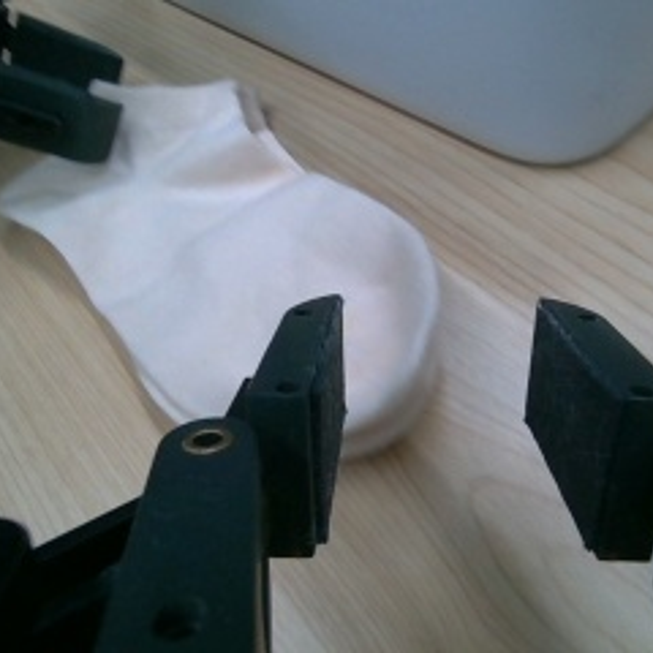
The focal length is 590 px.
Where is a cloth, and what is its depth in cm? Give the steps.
Position in the image: (205, 235)
Endpoints: (144, 385), (316, 174)
Apparent size = √((316 − 144)² + (385 − 174)²) = 272 px
True size ≈ 8.0 cm
Distance = focal length × true size / apparent size = 590 × 8.0 / 272 = 17.4 cm
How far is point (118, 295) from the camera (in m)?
0.18
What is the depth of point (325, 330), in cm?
9.0
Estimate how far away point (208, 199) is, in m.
0.20
